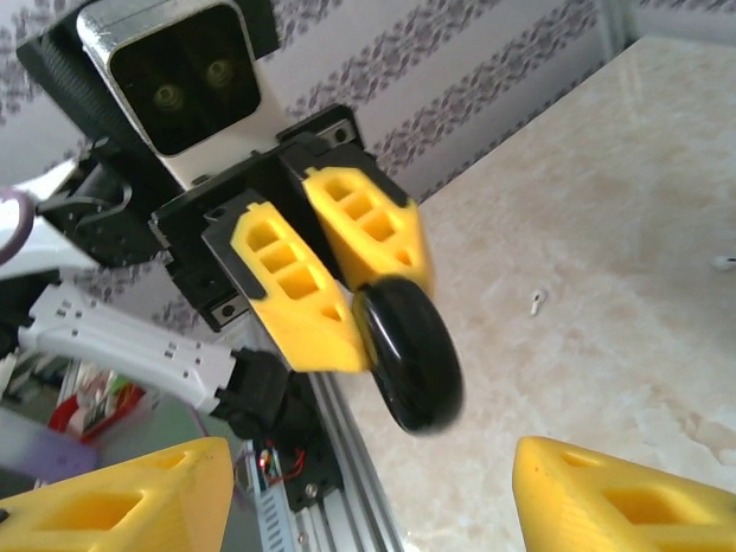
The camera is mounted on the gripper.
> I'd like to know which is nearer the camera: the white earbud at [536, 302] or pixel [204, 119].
pixel [204, 119]
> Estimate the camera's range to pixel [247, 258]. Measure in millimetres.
approximately 151 mm
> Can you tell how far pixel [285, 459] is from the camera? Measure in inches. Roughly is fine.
approximately 22 in
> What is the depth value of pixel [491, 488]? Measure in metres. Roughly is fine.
approximately 0.44 m
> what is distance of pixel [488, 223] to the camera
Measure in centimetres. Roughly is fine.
approximately 67 cm
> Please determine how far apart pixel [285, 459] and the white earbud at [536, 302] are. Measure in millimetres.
approximately 357 mm
